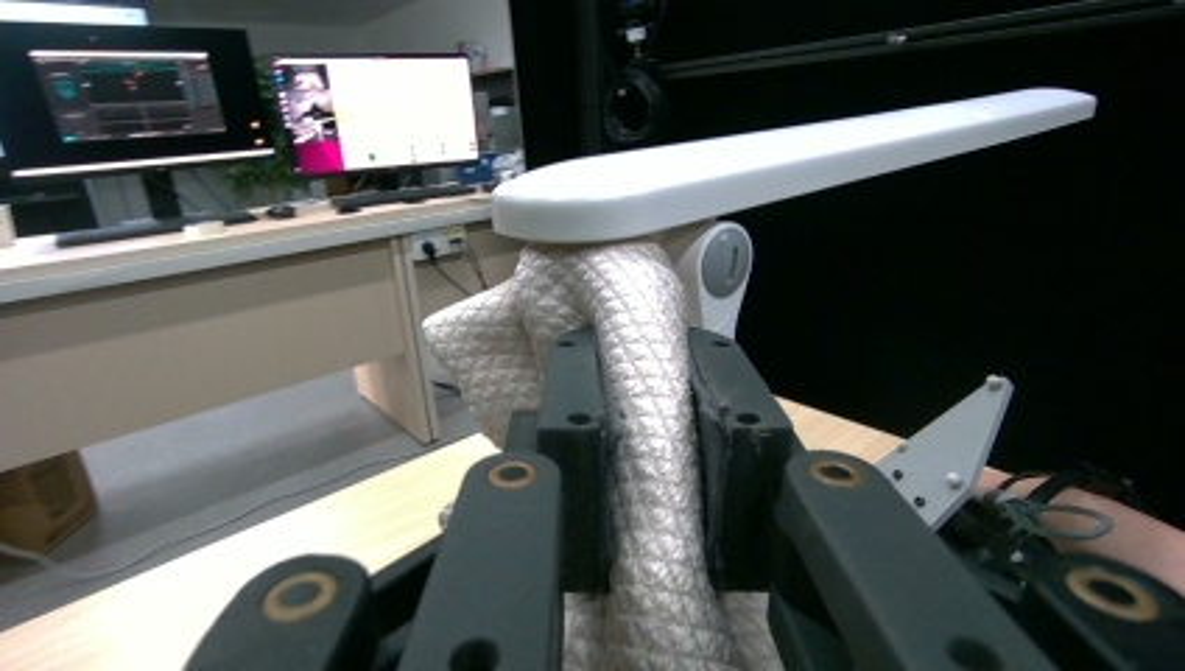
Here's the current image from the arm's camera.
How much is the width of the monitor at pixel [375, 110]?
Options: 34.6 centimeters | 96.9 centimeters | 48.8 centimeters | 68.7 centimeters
34.6 centimeters
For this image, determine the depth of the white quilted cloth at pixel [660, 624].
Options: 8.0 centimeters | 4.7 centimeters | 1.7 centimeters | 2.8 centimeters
8.0 centimeters
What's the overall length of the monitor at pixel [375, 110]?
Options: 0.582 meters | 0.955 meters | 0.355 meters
0.582 meters
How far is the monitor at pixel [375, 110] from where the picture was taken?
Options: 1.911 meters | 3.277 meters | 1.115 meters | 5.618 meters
1.911 meters
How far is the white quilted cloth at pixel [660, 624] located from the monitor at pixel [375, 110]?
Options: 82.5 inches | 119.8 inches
82.5 inches
